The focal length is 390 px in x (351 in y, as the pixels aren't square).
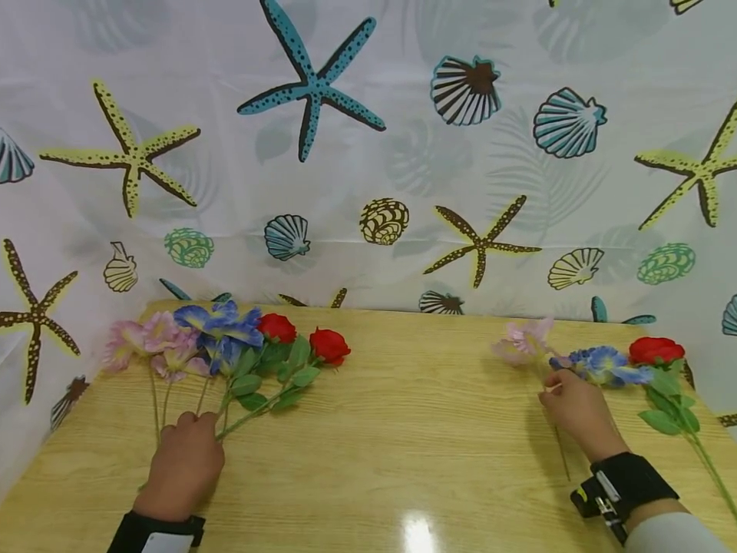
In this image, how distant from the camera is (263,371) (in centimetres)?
64.5

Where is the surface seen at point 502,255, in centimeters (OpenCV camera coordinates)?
(23.5, -4.1, 68.6)

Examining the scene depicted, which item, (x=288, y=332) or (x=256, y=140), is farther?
(x=288, y=332)

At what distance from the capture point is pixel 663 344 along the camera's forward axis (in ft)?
2.17

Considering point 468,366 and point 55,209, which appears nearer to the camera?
point 55,209

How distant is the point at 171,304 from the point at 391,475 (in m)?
0.56

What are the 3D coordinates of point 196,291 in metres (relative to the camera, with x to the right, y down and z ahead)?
(-0.348, 0.033, 0.766)

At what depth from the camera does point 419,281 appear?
0.74 m

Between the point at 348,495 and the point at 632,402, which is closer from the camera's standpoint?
the point at 348,495

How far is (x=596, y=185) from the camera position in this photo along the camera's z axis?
1.968 feet

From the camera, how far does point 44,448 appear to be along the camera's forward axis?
20.94 inches

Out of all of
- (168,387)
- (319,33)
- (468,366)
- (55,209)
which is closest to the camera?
(319,33)

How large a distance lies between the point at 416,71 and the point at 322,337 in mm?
449

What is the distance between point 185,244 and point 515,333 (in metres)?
0.58

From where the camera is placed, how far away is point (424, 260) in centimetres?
70.2

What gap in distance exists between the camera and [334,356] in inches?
25.03

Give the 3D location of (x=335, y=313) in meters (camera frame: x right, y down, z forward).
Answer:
(-0.067, 0.083, 0.771)

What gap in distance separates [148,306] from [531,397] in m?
0.73

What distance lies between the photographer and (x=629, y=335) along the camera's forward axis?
763mm

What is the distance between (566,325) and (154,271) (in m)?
0.82

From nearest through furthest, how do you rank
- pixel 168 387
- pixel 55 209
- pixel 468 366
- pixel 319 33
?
pixel 319 33
pixel 55 209
pixel 168 387
pixel 468 366

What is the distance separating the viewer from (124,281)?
2.173 ft

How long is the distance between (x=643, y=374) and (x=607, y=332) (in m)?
0.15
